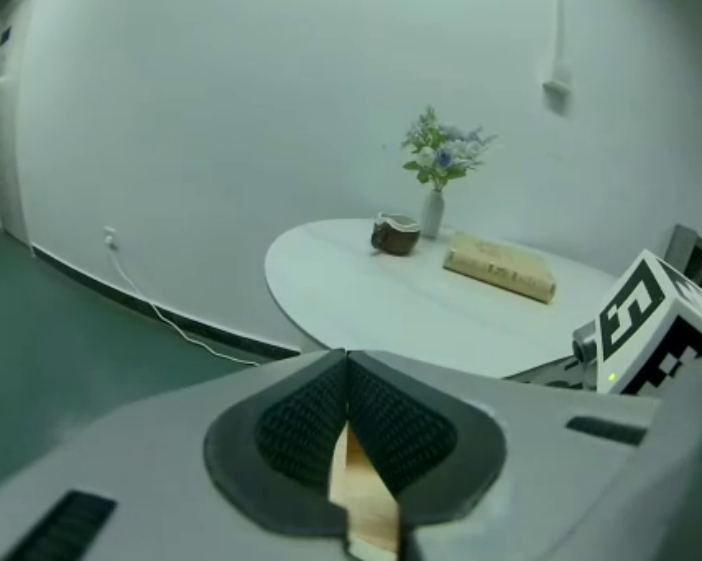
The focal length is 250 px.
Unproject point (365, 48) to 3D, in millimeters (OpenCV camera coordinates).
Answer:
(50, -671, 531)

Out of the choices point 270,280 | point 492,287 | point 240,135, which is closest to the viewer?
point 270,280

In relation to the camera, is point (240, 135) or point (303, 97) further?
point (240, 135)

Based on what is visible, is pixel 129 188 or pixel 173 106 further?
pixel 129 188

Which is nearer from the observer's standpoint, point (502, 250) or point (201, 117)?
point (502, 250)

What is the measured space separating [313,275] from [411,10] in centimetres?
81.7

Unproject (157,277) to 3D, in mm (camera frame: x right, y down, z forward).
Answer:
(-907, 17, 992)

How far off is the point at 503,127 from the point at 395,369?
0.857 m

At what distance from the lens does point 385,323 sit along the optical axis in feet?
1.024

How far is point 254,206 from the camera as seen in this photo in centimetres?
79.3

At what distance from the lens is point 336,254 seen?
1.518 feet

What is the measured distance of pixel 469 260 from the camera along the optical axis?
45.8 cm

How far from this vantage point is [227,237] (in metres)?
0.860

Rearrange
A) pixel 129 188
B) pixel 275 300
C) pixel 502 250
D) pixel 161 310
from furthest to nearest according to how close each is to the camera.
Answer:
1. pixel 161 310
2. pixel 129 188
3. pixel 502 250
4. pixel 275 300

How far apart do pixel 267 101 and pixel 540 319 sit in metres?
0.892

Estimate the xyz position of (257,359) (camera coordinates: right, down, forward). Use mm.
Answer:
(-429, 377, 1115)

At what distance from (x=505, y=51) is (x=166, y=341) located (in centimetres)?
179.7

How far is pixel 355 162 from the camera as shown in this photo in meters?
0.701

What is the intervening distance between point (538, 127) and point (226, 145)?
1048 millimetres

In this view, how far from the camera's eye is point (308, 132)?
26.17 inches

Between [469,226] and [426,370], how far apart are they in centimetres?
80.3

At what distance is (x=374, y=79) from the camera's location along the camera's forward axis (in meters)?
0.577

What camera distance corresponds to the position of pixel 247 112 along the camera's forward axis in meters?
0.640
